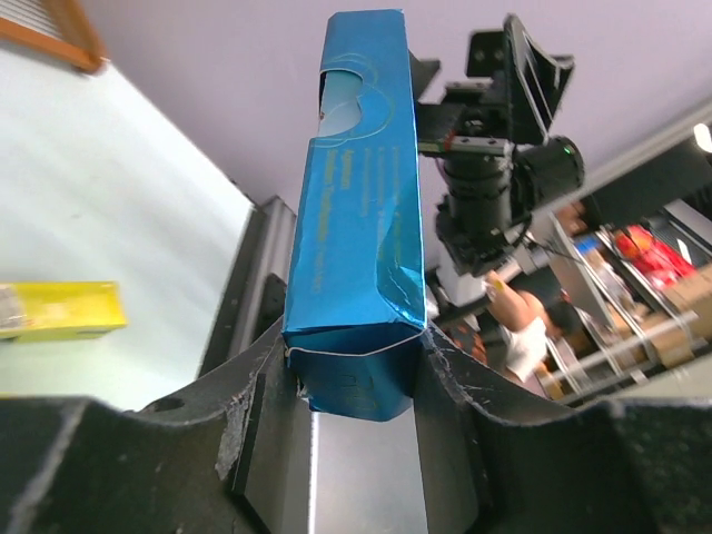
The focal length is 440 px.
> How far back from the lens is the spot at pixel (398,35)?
~7.8 in.
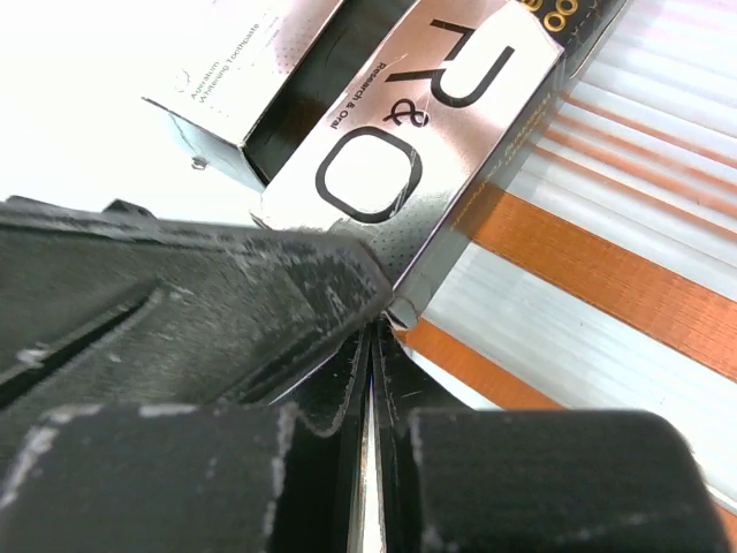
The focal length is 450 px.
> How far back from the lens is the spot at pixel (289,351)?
~2.8 in.
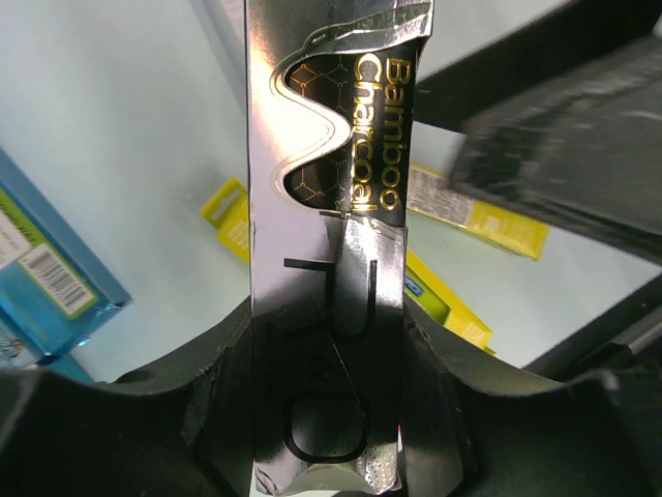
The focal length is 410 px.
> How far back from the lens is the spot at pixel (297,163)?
~4.0 in.
